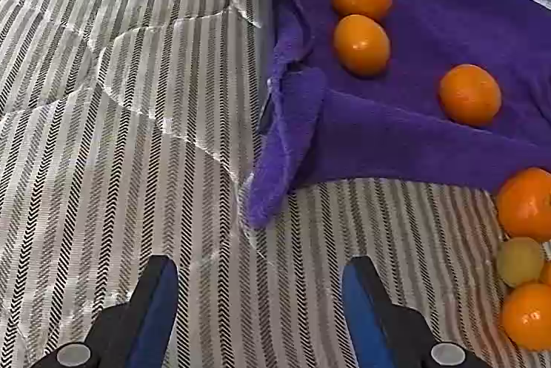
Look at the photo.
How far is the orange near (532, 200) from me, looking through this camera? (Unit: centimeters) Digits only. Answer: 20.7
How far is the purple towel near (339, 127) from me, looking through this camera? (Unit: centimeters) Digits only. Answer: 19.7
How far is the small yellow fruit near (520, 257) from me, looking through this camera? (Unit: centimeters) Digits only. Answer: 19.5
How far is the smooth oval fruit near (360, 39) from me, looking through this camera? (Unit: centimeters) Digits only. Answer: 24.5
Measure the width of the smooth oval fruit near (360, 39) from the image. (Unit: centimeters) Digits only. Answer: 3.6
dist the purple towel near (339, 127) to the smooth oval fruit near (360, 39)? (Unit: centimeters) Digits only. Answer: 7.3
